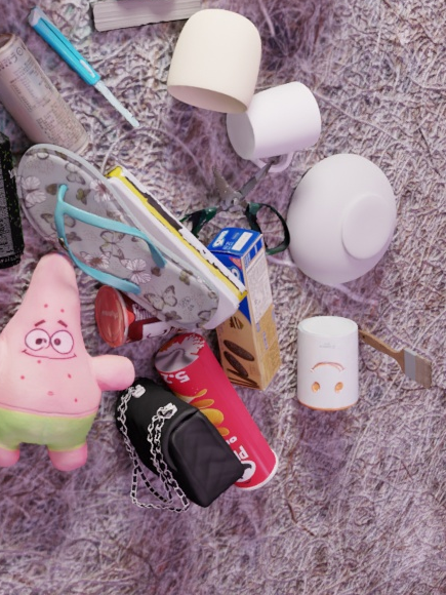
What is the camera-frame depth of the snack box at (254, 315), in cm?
114.6
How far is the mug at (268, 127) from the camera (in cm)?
113.4
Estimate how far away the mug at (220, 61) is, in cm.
106.1
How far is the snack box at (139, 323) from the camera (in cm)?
108.7
